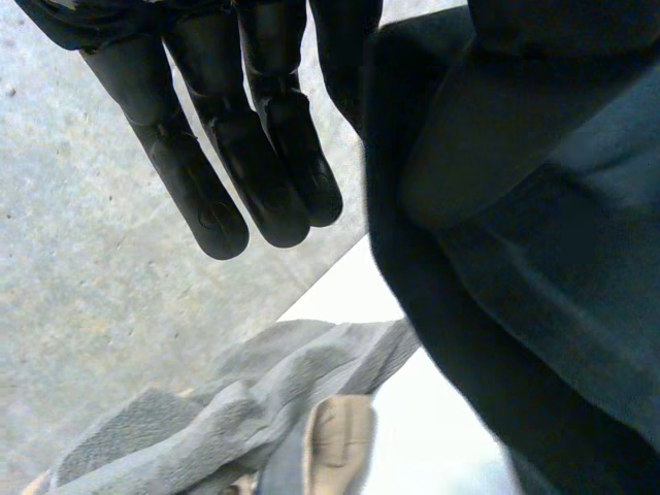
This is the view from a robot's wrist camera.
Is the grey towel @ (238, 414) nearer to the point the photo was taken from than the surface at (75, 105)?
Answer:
Yes
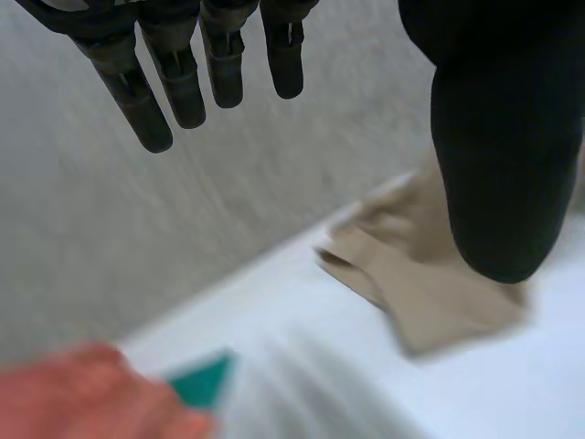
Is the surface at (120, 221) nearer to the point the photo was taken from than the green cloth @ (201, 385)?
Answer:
No
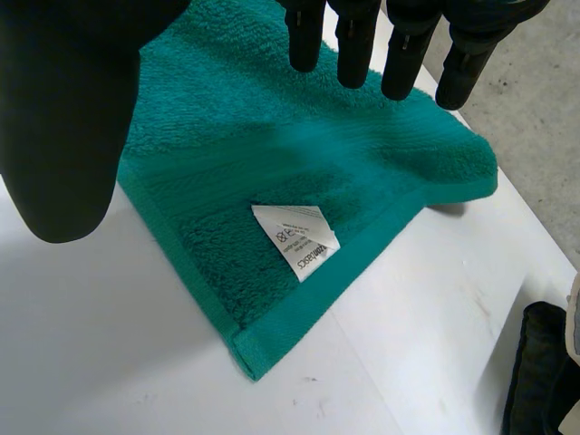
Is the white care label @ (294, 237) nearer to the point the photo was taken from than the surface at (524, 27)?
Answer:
Yes
